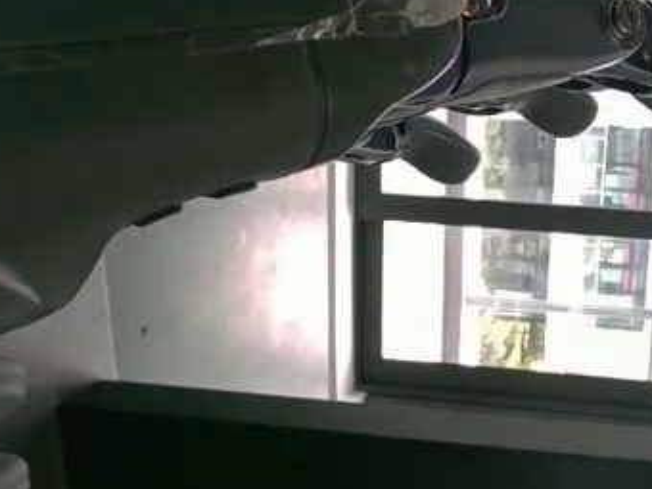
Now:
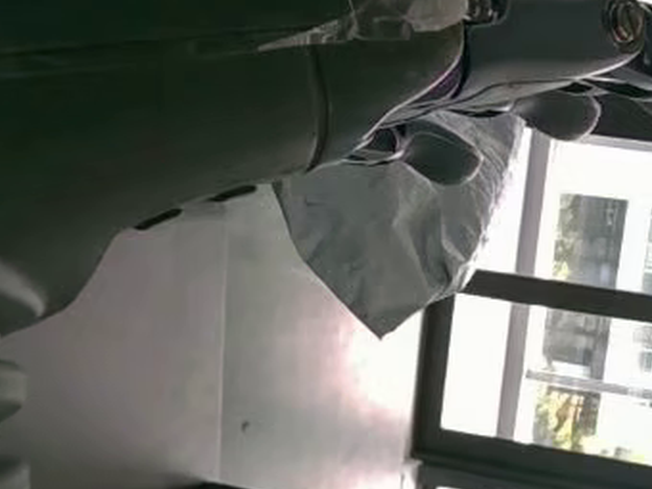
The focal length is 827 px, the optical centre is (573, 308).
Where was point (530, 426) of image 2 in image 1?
[476, 353]
